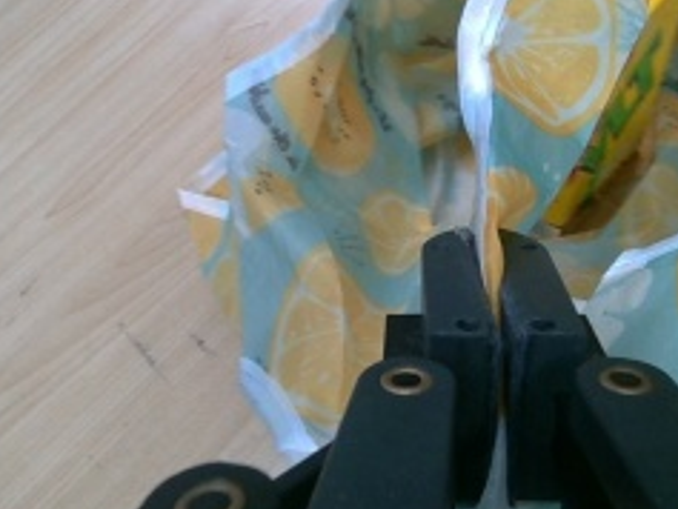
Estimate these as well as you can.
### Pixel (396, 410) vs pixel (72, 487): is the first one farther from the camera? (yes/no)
No

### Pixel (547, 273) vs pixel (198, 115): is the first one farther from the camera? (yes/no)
No

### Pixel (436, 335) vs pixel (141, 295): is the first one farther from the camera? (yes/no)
No

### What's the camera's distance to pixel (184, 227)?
314 mm

